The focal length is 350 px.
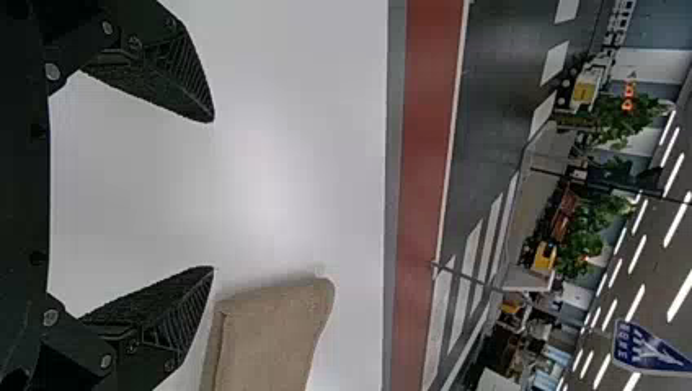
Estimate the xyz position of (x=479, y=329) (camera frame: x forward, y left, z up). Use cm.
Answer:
(675.8, -255.3, -261.7)

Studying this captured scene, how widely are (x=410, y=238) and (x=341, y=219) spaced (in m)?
2.473

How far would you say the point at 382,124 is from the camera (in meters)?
0.511

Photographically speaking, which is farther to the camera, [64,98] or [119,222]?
[119,222]

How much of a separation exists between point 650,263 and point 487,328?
11.207 feet

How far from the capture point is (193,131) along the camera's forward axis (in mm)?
282

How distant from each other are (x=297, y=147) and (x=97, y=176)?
0.632ft

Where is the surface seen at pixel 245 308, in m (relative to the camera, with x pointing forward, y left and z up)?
(0.374, 0.106, -0.122)

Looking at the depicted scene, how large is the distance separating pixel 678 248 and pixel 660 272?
0.672 m

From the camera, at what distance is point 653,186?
5.104 meters

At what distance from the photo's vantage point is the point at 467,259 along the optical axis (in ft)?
15.130

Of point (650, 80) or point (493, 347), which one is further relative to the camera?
point (650, 80)

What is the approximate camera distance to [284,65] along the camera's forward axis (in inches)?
13.37

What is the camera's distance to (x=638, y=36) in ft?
35.123

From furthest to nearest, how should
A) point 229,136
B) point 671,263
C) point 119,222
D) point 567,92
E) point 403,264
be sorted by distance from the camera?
point 567,92, point 671,263, point 403,264, point 229,136, point 119,222

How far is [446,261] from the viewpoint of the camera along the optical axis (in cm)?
387.4

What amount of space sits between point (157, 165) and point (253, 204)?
0.107m

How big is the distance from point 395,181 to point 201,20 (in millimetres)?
2186

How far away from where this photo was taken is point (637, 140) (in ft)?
32.890

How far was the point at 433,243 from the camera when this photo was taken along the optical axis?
3399 mm

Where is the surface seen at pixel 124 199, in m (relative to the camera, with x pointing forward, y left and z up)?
(0.254, 0.160, -0.004)

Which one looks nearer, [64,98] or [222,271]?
[64,98]

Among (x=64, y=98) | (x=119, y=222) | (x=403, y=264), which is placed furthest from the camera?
(x=403, y=264)
